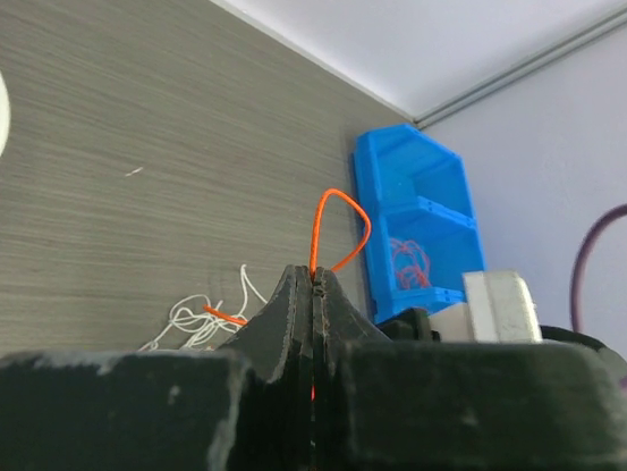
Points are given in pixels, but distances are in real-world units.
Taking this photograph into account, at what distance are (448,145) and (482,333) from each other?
0.937m

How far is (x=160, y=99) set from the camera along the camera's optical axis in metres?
0.556

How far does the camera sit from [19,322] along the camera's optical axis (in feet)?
1.259

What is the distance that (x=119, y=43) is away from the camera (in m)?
0.538

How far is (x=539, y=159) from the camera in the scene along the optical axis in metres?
0.896

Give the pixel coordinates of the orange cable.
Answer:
[318,225]

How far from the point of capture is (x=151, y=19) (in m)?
0.583

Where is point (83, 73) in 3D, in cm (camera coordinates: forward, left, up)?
(49.3, 25.7, 18.1)

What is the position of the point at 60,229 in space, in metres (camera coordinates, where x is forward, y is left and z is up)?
(0.429, 0.243, 0.006)

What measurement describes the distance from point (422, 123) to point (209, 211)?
71.6 centimetres

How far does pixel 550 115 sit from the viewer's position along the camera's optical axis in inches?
35.15

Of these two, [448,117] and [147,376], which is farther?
[448,117]

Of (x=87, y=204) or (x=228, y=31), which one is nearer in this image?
(x=87, y=204)

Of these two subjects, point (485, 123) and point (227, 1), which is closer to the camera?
point (227, 1)

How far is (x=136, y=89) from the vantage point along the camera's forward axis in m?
0.535

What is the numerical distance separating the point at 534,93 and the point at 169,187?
0.789 metres

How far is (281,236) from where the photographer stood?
0.635 metres

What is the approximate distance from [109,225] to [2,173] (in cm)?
10.3
